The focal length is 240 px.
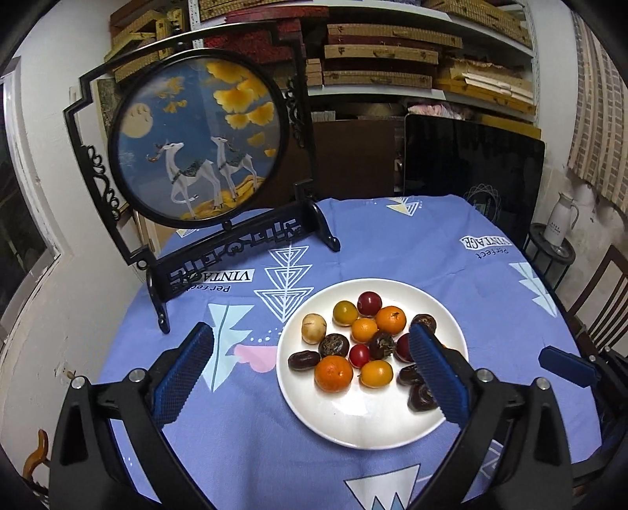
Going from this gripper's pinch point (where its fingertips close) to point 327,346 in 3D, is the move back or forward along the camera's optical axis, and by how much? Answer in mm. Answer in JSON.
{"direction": "forward", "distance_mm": 166}

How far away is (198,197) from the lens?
36.5 centimetres

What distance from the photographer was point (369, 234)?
523mm

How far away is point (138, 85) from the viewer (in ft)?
0.695

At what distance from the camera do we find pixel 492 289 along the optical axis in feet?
1.149

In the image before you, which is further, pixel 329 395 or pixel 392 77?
pixel 392 77

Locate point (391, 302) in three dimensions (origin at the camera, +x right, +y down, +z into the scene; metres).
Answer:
(0.128, 0.071, 0.362)

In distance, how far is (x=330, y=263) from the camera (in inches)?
18.42

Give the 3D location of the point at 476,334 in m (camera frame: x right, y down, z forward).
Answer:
(0.259, 0.121, 0.298)

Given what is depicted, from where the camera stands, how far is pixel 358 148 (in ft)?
3.412

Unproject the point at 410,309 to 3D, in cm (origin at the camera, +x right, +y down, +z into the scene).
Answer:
(15.5, 8.0, 34.6)

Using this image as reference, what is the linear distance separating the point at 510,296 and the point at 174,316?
0.629 metres

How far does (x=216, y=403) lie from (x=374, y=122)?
45.71 inches

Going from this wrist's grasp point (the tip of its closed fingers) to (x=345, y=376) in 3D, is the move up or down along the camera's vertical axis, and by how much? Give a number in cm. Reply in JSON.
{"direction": "down", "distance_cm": 10.3}

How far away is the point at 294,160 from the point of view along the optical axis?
3.548ft

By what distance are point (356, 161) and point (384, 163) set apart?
14.3cm

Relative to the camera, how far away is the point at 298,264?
1.558ft

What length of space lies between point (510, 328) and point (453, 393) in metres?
0.368

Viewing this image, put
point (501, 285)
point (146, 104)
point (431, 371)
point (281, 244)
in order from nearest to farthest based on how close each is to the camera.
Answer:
point (431, 371), point (146, 104), point (501, 285), point (281, 244)

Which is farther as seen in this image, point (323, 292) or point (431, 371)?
point (323, 292)

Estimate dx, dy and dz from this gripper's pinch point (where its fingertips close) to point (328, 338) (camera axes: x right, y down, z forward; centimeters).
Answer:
(2.4, 7.3, 17.6)

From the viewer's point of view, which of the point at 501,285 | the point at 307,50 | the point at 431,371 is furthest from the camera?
the point at 307,50

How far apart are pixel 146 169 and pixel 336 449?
0.466 meters

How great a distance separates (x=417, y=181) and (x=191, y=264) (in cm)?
105.4

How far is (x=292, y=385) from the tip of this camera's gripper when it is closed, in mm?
181

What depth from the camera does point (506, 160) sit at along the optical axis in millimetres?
883

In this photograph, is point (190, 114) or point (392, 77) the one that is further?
point (392, 77)
